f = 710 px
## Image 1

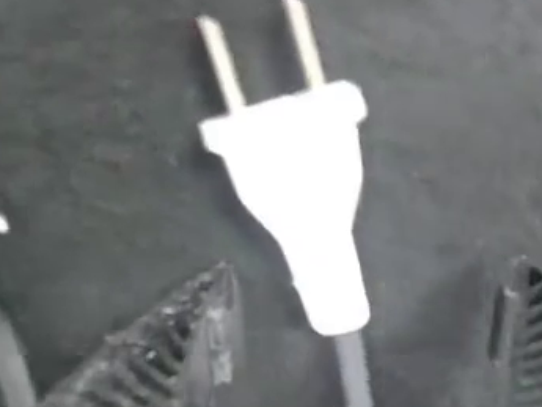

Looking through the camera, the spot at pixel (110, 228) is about one hundred twenty millimetres away.
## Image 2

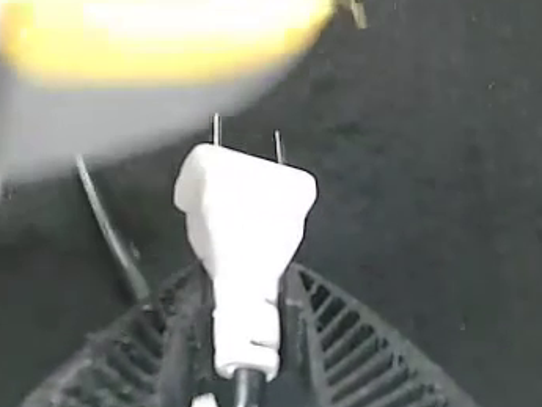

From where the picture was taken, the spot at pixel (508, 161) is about two hundred one millimetres away.
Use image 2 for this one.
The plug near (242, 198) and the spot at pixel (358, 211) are seventy-six millimetres apart.
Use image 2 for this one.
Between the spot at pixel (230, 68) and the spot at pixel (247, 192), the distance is thirty-two millimetres.
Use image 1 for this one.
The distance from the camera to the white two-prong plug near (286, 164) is one hundred fifteen millimetres.
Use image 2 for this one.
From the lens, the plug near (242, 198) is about one hundred twenty-four millimetres away.
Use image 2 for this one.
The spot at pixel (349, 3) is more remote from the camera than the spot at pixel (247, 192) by eighty-six millimetres.
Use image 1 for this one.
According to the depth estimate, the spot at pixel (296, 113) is one hundred twelve millimetres from the camera.
